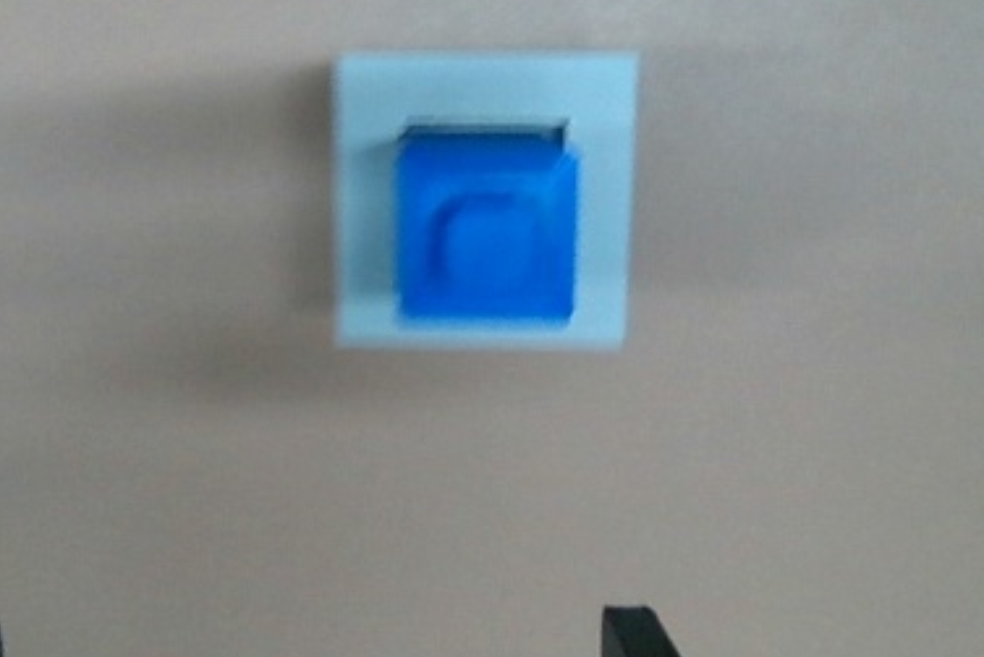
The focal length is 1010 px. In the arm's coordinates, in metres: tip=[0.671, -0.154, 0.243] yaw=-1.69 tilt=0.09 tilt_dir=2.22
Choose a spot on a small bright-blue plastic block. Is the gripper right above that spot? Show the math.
Small bright-blue plastic block: pixel (488, 195)
Spot straight below the gripper: (384, 312)
Error right in the picture ≈ 0.032 m
Error up in the picture ≈ 0.046 m
Picture right, in the arm's axes = (cos(yaw), sin(yaw)) = (cos(-1.69), sin(-1.69)) = (-0.119, -0.993)
Picture up, in the arm's axes = (-sin(yaw), cos(yaw)) = (0.993, -0.119)
Move = error right × picture right + error up × picture up = 0.032 × (-0.119, -0.993) + 0.046 × (0.993, -0.119) = (0.042, -0.037) m
Goal = tip + move = (0.671, -0.154) + (0.042, -0.037) = (0.713, -0.191) m
Length of the move = √(0.042² + (-0.037)²) = 0.056 m
Lined up (within 0.02 m)? 0.056 ≥ 0.02, so no
